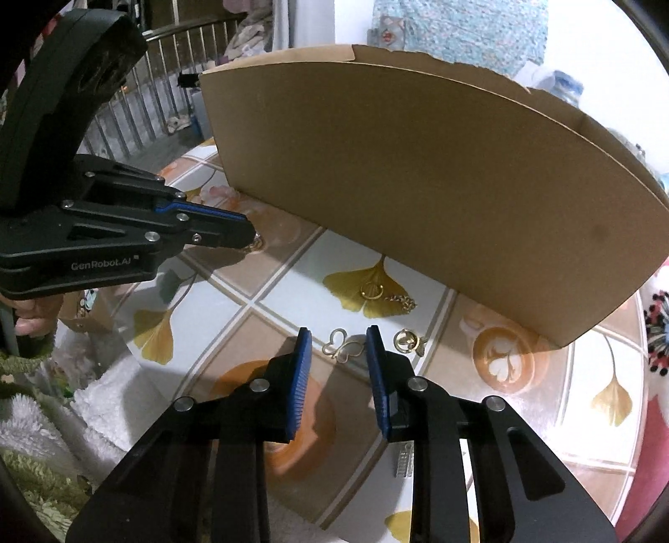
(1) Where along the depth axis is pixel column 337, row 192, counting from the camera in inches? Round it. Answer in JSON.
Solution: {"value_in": 6}
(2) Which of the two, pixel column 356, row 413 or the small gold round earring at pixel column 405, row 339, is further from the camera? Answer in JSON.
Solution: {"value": "small gold round earring at pixel column 405, row 339"}
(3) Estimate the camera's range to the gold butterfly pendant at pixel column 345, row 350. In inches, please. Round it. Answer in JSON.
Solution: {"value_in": 5}
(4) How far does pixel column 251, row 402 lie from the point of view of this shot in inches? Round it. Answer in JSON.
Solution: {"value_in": 3}
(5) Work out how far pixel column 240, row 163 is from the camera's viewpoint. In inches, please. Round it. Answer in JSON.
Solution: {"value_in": 7}
